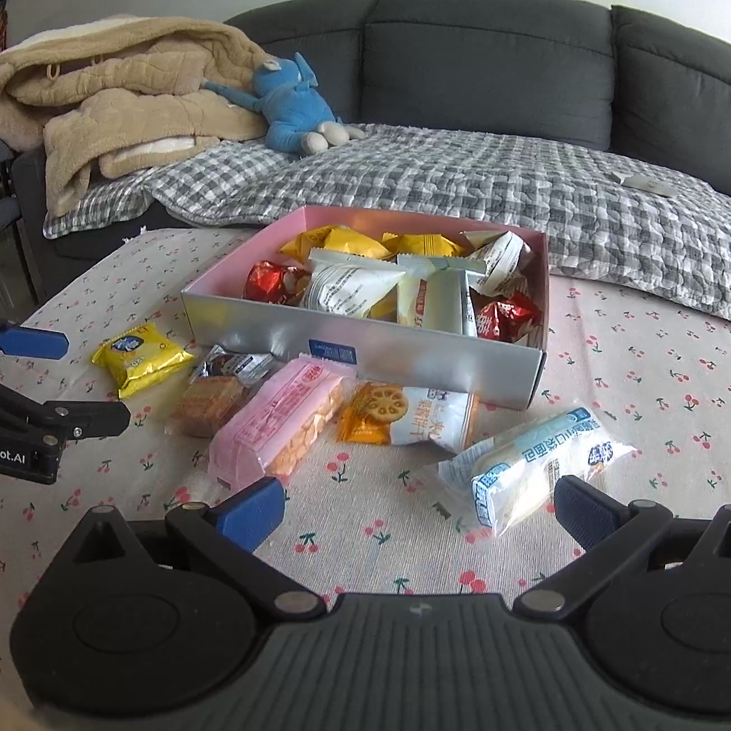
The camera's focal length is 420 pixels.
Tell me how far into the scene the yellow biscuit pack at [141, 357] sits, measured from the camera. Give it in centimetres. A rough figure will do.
24 cm.
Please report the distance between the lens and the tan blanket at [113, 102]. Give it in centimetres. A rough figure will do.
51 cm.
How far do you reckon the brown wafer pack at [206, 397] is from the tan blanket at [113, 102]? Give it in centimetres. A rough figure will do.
79 cm.
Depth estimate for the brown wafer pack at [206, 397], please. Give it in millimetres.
219 mm.
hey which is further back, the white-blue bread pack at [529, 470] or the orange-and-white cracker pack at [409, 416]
The orange-and-white cracker pack.
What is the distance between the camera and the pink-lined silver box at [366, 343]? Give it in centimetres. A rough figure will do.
24 cm.
